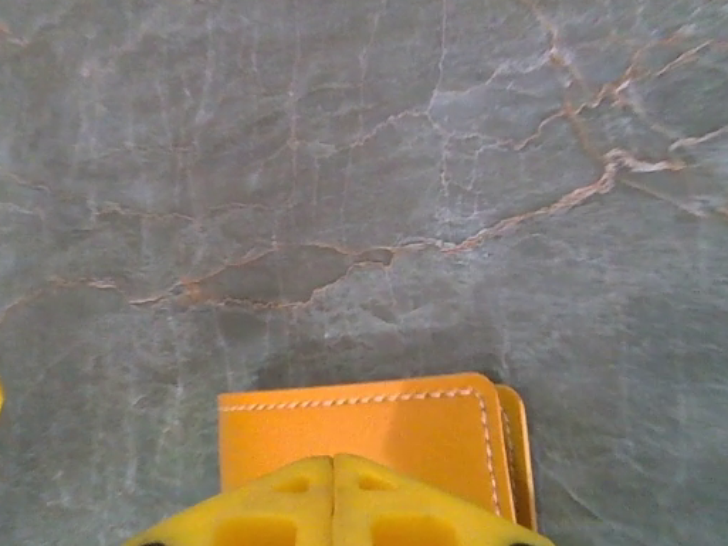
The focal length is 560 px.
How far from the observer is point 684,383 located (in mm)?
109

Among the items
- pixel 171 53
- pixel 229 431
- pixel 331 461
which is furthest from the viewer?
pixel 171 53

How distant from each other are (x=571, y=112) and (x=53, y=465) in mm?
202

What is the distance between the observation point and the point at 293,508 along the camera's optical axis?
0.071 m

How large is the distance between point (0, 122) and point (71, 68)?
0.050m

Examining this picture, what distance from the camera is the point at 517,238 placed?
127 millimetres

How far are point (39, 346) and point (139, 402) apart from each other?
0.060 m

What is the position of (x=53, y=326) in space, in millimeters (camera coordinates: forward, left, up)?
(202, 117, -20)

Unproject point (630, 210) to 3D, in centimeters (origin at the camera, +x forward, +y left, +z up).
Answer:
(11.7, -5.5, 1.3)

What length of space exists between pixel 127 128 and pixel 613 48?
0.514 ft

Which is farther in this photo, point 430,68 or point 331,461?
point 430,68

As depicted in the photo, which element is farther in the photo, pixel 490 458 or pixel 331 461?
pixel 490 458

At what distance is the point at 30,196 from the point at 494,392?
0.202 metres

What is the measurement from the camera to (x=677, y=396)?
0.360 feet

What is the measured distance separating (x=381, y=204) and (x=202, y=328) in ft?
0.223

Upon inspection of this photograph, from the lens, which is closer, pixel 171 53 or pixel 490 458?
pixel 490 458

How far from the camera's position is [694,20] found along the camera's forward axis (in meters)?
0.116

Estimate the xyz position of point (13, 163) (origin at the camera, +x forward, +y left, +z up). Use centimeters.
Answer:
(22.7, 14.9, 4.6)

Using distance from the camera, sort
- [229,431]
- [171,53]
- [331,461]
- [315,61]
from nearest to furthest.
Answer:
[331,461] → [229,431] → [315,61] → [171,53]

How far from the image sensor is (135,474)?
174mm

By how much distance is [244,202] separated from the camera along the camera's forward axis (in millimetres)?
165

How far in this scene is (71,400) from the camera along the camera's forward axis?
0.192 metres

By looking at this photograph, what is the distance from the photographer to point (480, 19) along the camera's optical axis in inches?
5.40
